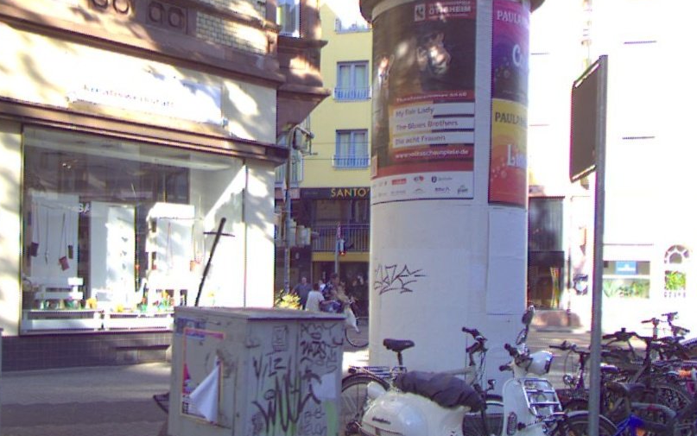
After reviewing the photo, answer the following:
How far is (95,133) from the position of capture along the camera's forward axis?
11770 millimetres

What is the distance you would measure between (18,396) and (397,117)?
477cm

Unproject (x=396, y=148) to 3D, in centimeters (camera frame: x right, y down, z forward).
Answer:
(39, -58, 781)

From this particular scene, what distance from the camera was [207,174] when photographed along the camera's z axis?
14.6 m

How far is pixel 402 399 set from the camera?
6024 mm

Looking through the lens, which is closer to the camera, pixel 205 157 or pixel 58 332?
pixel 58 332

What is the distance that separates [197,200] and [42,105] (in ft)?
13.4

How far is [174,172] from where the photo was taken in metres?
15.4

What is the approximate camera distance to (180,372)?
4.10 metres

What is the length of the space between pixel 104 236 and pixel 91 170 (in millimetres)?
4338

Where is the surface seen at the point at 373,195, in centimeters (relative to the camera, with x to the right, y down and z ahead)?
(20, -19, 804)

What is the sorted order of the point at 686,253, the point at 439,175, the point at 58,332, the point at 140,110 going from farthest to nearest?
1. the point at 686,253
2. the point at 140,110
3. the point at 58,332
4. the point at 439,175

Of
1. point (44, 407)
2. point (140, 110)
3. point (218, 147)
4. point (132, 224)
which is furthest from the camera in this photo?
point (132, 224)

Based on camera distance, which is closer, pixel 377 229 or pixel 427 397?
pixel 427 397

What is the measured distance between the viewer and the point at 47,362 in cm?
1095

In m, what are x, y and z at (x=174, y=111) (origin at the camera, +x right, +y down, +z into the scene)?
(-2.62, -1.55, 12.78)

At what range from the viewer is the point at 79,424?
7444 mm

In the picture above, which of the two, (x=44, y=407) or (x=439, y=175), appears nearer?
(x=439, y=175)

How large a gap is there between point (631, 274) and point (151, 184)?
28.0m

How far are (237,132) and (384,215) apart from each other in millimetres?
6492

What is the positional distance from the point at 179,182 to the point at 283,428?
8.20 meters

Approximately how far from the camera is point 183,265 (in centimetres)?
1385

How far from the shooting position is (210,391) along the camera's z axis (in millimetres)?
3893
